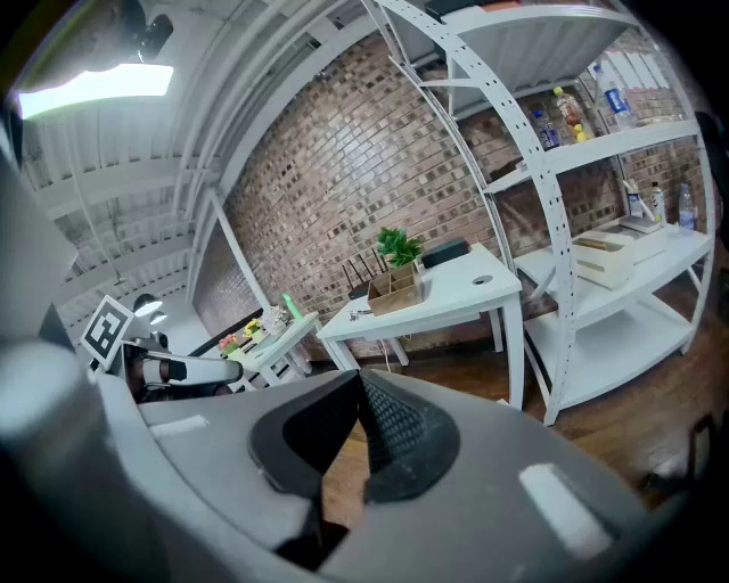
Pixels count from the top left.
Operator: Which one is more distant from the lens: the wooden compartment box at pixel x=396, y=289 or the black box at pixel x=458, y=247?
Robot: The black box
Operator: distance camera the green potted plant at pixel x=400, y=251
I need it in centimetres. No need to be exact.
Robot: Around 75 centimetres
